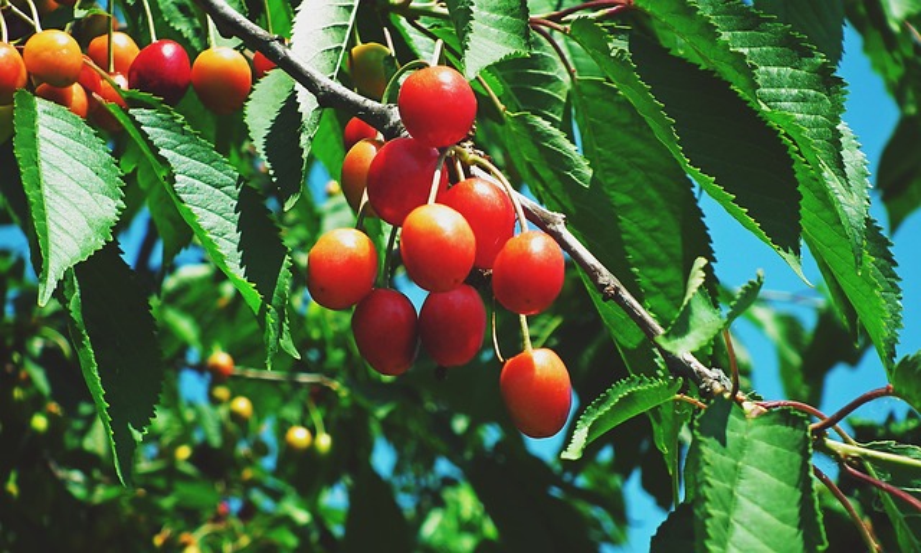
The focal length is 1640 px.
Operator: Which thing is bigger actually, the cluster of cherries at [439, 252] or the cherry at [484, 216]?
Robot: the cluster of cherries
Operator: How wide is the cluster of cherries at [439, 252] from the gripper's point of view (centimetres)? Roughly is fine. Write numbers in words.
Robot: five centimetres
Operator: The cherry at [484, 216] — depth (centimetres)? Roughly is fine. Write numbers in words.
Robot: forty centimetres
Operator: Can you tell me which is farther away, the cluster of cherries at [439, 252] or the green leaf at [226, 221]?
Robot: the green leaf
